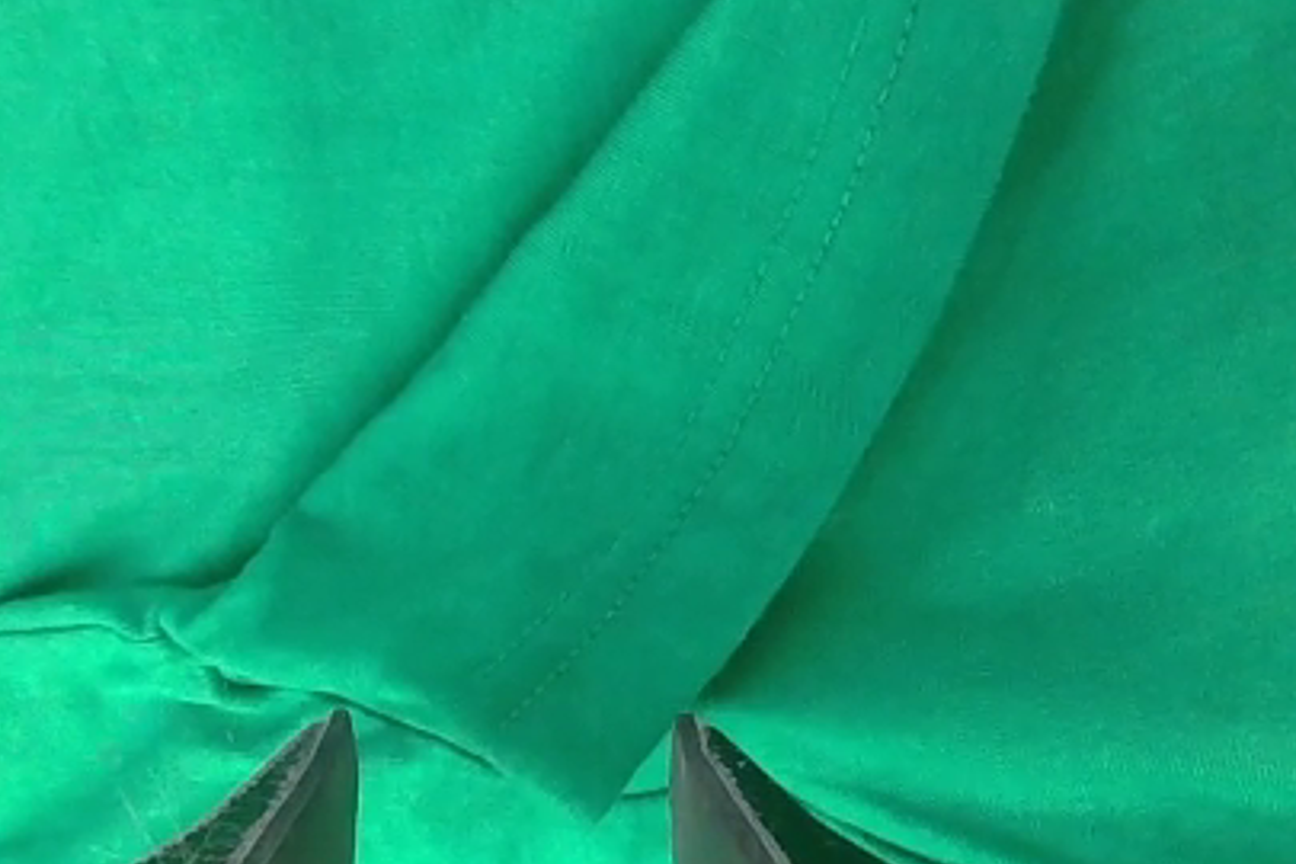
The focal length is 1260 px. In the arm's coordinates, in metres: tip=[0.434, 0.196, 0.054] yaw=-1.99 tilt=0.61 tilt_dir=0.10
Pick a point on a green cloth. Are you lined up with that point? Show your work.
Green cloth: pixel (910, 289)
Spot straight below the gripper: (576, 664)
Error right in the picture ≈ 0.040 m
Error up in the picture ≈ 0.052 m
Picture right, in the arm's axes = (cos(yaw), sin(yaw)) = (cos(-1.99), sin(-1.99)) = (-0.407, -0.913)
Picture up, in the arm's axes = (-sin(yaw), cos(yaw)) = (0.913, -0.407)
Move = error right × picture right + error up × picture up = 0.040 × (-0.407, -0.913) + 0.052 × (0.913, -0.407) = (0.031, -0.058) m
Target = tip + move = (0.434, 0.196) + (0.031, -0.058) = (0.465, 0.138) m
Distance to move = √(0.031² + (-0.058)²) = 0.066 m
Lined up (within 0.02 m)? 0.066 ≥ 0.02, so no
